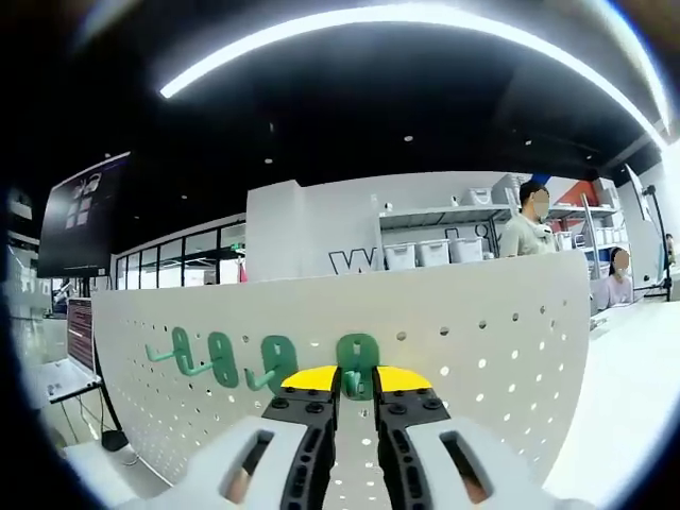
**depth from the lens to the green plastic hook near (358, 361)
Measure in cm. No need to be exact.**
The green plastic hook near (358, 361) sits about 12 centimetres away.

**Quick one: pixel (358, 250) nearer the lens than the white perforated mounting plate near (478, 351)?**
no

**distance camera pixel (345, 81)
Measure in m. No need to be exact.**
I'd estimate 1.51 metres.

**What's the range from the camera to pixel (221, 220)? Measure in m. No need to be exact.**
Estimated at 3.39 metres.

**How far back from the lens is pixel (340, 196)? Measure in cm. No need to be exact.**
Pixel (340, 196) sits about 281 centimetres away.

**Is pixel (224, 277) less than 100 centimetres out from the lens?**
no

